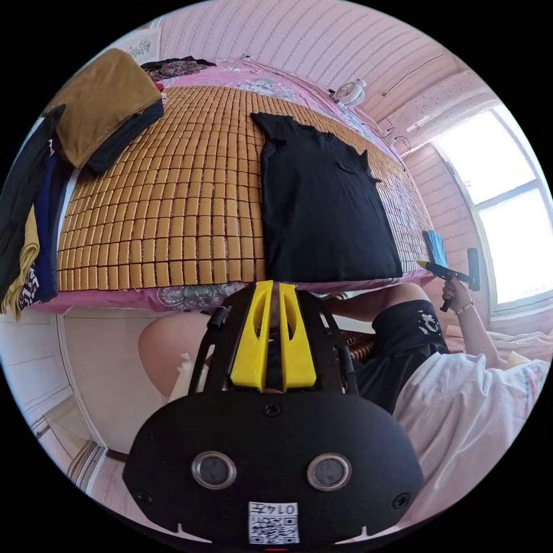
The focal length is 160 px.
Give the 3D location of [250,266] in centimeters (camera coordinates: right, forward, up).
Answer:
(-5.4, 30.5, 3.0)

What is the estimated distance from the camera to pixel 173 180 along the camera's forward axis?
263 millimetres

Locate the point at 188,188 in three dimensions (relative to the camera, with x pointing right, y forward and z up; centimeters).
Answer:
(-19.1, 27.6, 19.7)

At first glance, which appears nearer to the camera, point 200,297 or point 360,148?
point 200,297

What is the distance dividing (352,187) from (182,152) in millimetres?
540

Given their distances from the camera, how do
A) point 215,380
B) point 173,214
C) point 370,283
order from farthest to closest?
point 370,283
point 173,214
point 215,380

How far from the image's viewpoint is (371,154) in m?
0.68

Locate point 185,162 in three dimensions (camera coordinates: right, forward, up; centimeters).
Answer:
(-21.6, 27.5, 27.7)

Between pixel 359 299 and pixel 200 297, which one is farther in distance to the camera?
pixel 359 299

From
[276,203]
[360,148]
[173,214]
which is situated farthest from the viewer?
[360,148]

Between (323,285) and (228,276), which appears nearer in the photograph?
(228,276)

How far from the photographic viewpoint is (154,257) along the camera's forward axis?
0.24 meters

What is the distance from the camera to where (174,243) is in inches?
9.98

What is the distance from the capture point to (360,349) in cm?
41.6

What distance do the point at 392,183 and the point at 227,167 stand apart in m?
0.92

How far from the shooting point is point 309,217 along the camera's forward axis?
377 millimetres

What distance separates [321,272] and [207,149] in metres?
0.42

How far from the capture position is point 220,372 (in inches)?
2.40

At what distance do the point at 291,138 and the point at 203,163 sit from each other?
13.14 inches

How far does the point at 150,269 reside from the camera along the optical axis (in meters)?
0.23

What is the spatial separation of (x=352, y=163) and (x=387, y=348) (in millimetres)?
699

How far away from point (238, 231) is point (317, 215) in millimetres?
211

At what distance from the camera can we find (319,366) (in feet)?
0.21
